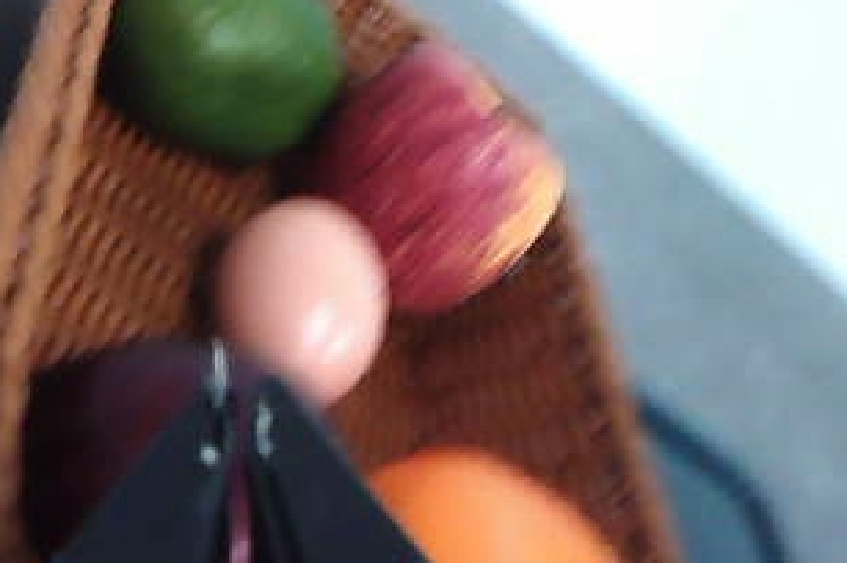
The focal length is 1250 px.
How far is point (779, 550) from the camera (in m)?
0.507
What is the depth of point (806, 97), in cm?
83.5
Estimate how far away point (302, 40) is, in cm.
34.7
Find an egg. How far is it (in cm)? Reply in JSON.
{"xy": [299, 296], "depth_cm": 29.8}
